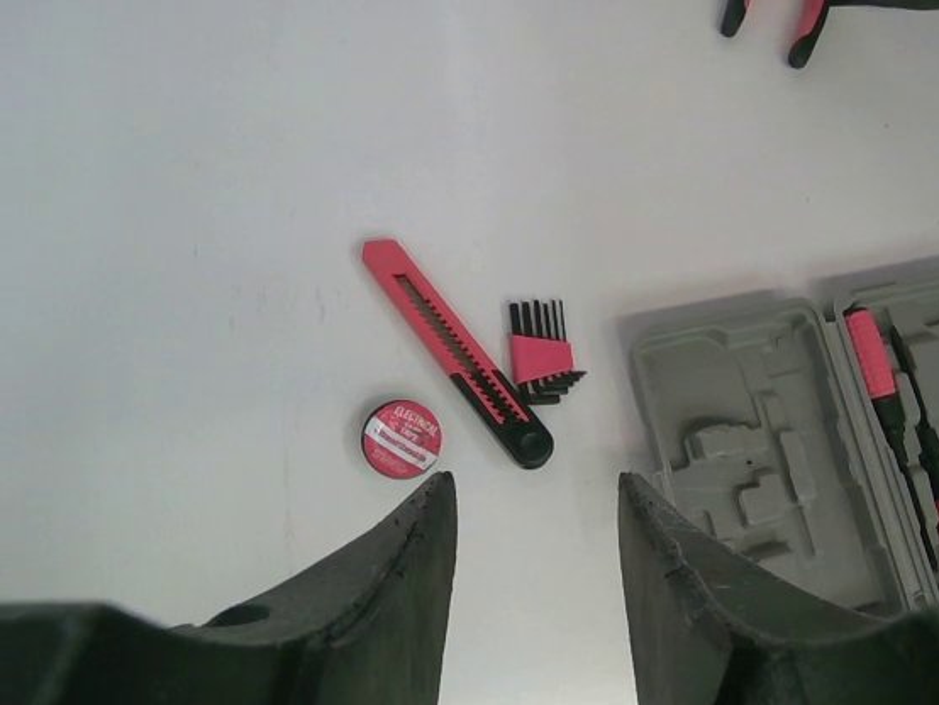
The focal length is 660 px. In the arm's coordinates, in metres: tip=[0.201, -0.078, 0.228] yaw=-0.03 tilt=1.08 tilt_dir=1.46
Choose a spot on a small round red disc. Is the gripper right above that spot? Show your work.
Small round red disc: pixel (402, 436)
Spot straight below the gripper: (485, 522)
Gap right in the picture ≈ -0.046 m
Gap up in the picture ≈ 0.045 m
Picture right, in the arm's axes = (cos(yaw), sin(yaw)) = (cos(-0.03), sin(-0.03)) = (1.000, -0.030)
Picture up, in the arm's axes = (-sin(yaw), cos(yaw)) = (0.030, 1.000)
Move = gap right × picture right + gap up × picture up = -0.046 × (1.000, -0.030) + 0.045 × (0.030, 1.000) = (-0.045, 0.046) m
Target = tip + move = (0.201, -0.078) + (-0.045, 0.046) = (0.156, -0.032) m
Length of the move = √((-0.045)² + 0.046²) = 0.064 m
Lined up (within 0.02 m)? 0.064 ≥ 0.02, so no
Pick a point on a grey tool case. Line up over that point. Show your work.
Grey tool case: pixel (772, 453)
Spot straight below the gripper: (485, 522)
Gap right in the picture ≈ 0.163 m
Gap up in the picture ≈ 0.038 m
Picture right, in the arm's axes = (cos(yaw), sin(yaw)) = (cos(-0.03), sin(-0.03)) = (1.000, -0.030)
Picture up, in the arm's axes = (-sin(yaw), cos(yaw)) = (0.030, 1.000)
Move = gap right × picture right + gap up × picture up = 0.163 × (1.000, -0.030) + 0.038 × (0.030, 1.000) = (0.164, 0.033) m
Target = tip + move = (0.201, -0.078) + (0.164, 0.033) = (0.365, -0.045) m
Length of the move = √(0.164² + 0.033²) = 0.167 m
Lined up to begin with (within 0.02 m)? 0.167 ≥ 0.02, so no
